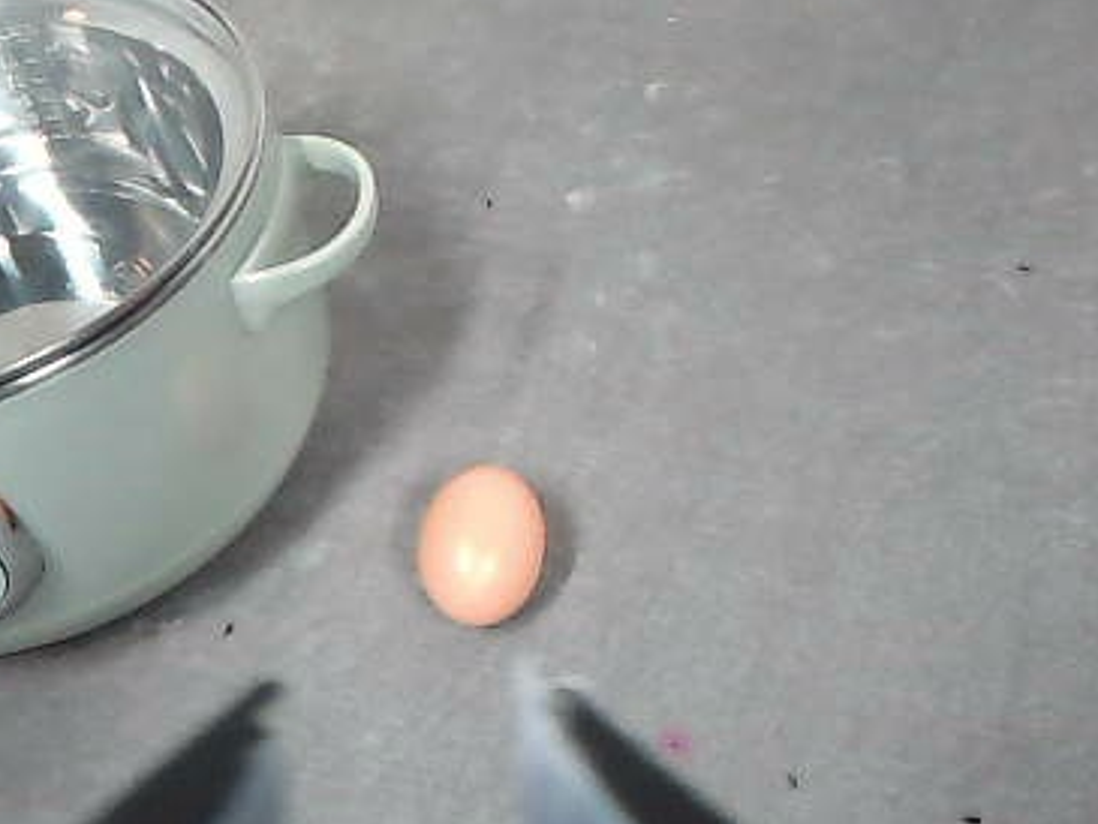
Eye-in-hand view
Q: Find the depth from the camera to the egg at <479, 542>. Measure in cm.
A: 44.6 centimeters, roughly.
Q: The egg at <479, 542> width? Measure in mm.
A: Around 41 millimeters, I'd say.
